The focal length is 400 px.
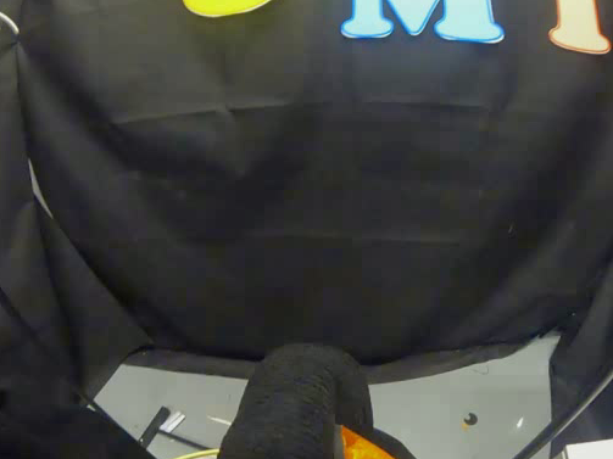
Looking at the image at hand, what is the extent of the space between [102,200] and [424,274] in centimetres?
87.7

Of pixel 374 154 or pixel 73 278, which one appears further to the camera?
pixel 73 278

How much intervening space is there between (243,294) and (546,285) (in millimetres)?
872

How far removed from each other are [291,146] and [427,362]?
33.17 inches

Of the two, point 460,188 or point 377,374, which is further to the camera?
point 377,374

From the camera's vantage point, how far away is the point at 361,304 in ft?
3.329

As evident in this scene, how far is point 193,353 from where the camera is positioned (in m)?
1.195

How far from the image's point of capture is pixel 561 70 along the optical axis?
0.660 metres

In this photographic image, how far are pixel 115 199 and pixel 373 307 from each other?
0.767 metres

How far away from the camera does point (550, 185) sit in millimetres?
814

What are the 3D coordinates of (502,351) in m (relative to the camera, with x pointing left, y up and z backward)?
(-0.652, -0.447, -1.112)

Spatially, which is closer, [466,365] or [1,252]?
[1,252]

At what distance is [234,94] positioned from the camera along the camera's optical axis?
794 millimetres

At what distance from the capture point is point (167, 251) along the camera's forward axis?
3.268 ft

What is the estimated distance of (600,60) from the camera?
0.622m

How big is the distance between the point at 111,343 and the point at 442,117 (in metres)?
1.222

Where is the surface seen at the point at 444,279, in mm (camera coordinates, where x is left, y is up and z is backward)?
(-358, -143, -959)

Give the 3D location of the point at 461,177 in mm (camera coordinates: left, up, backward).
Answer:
(-344, 139, -817)

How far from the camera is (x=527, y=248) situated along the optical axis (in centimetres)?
93.9

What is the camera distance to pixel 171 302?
108.5cm

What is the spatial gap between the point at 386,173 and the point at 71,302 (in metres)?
1.012
